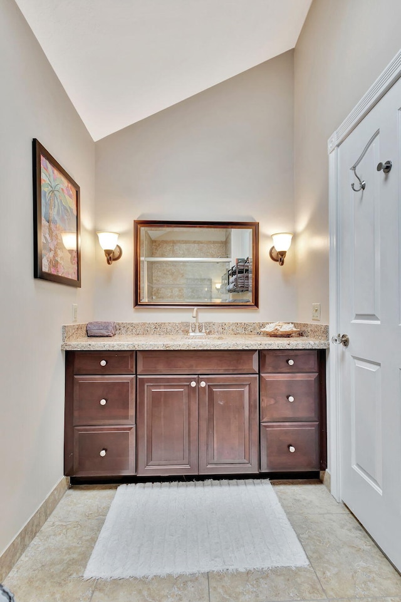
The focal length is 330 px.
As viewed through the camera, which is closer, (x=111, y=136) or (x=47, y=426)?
(x=47, y=426)

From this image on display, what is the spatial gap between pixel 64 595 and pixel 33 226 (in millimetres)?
1522

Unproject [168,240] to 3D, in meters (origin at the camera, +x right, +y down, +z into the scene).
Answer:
(-0.25, -0.47, 2.56)

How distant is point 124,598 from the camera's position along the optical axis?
1.21m

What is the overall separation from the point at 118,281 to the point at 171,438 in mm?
1234

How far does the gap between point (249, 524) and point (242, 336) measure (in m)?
1.18

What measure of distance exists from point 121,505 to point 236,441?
72 cm

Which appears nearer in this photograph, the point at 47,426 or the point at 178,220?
the point at 47,426

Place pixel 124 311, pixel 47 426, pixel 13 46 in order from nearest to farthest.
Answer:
pixel 13 46, pixel 47 426, pixel 124 311

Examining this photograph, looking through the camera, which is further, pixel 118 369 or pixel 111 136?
pixel 111 136

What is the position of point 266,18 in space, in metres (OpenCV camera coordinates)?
(0.42, -1.81, 2.10)

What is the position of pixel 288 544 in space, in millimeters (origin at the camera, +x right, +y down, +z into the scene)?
(394, 1089, 1474)

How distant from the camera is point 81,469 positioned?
192 centimetres

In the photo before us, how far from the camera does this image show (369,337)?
5.05ft

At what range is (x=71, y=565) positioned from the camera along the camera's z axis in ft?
4.48

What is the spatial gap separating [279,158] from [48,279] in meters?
1.98

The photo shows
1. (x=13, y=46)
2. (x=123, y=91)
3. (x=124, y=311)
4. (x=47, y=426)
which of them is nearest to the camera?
(x=13, y=46)

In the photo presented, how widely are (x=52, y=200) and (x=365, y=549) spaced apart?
7.42 ft

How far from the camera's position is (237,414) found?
1.97 meters

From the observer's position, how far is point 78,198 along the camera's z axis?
7.16ft

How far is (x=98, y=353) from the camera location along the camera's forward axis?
1952 millimetres

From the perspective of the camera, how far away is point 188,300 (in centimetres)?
256

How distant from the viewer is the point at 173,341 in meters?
2.05
